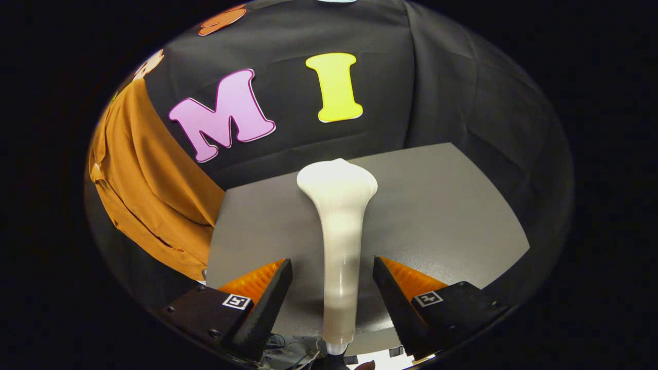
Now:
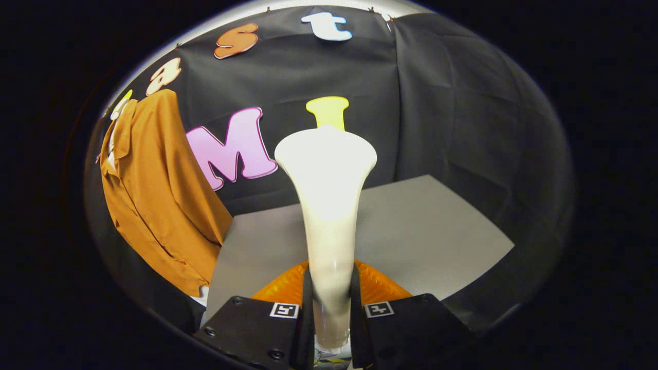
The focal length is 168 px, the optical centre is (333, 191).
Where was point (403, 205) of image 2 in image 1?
[422, 179]
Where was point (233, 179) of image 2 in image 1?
[228, 144]
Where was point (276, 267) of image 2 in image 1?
[270, 256]
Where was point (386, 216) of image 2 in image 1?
[402, 192]
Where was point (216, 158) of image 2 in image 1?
[207, 126]
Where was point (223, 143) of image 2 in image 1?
[213, 110]
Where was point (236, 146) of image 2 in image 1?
[228, 111]
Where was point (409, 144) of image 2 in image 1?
[425, 106]
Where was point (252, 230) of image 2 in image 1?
[243, 208]
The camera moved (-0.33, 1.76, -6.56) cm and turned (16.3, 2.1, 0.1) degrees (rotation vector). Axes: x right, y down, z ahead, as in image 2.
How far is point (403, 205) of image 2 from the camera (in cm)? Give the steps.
Match in image 1: (422, 179)
Lens distortion: too large to triangulate
Estimated depth ≈ 32.1 cm
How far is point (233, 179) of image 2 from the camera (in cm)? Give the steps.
Match in image 1: (228, 144)
Lens distortion: too large to triangulate
Estimated depth ≈ 63.3 cm
